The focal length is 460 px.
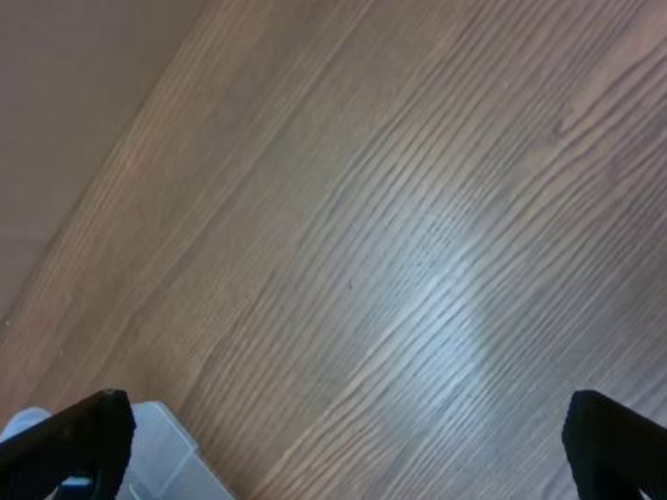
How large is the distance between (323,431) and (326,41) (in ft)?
1.184

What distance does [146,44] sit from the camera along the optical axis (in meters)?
0.473

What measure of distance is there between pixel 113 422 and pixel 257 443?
1.206 ft

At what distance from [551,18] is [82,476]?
0.419 meters

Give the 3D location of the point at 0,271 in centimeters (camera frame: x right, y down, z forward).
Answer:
(-38.3, 2.5, 52.7)

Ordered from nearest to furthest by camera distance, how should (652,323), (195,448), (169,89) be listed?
(652,323) < (195,448) < (169,89)

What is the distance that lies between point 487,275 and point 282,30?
30.7 centimetres

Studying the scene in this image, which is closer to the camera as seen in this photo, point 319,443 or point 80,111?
point 319,443

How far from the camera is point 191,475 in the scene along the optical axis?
449mm

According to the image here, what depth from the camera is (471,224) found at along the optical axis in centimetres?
37.0

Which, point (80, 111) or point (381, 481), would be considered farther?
point (80, 111)

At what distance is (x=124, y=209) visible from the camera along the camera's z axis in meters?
0.509

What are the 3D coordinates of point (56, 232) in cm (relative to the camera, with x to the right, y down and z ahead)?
(-32.9, -2.1, 54.4)

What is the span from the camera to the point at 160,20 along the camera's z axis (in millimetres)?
467

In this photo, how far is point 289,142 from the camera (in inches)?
17.25

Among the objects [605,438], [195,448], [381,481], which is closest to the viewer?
[605,438]

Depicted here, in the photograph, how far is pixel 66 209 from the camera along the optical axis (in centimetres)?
53.4

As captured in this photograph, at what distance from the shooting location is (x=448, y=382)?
1.208 ft

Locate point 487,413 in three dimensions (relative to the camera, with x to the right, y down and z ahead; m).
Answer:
(0.122, 0.129, 0.355)

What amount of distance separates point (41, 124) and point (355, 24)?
0.322 meters

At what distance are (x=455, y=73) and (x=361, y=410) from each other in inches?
11.79

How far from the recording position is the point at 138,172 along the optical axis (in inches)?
19.92

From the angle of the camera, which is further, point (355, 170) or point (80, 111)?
point (80, 111)
